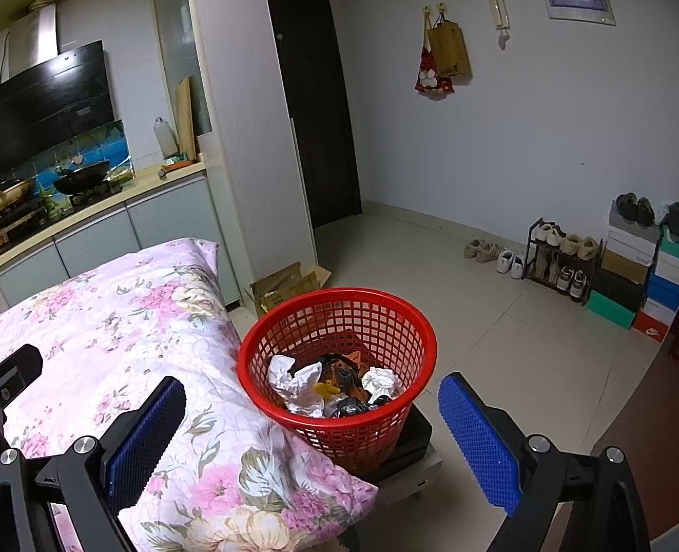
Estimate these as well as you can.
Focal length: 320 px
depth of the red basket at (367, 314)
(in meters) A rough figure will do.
0.40 meters.
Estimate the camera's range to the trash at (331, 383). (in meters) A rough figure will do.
0.37 meters.
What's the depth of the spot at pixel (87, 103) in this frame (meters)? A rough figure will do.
1.07 meters.
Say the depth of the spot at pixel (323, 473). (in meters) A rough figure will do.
0.23 meters.
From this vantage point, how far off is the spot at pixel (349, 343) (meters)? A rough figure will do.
0.43 meters.
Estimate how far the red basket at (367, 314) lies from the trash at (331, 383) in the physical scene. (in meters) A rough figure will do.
0.10 meters.
